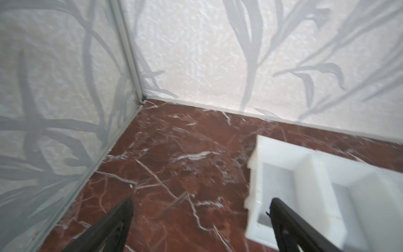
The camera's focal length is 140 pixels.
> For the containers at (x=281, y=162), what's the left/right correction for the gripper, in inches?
right by 7.9
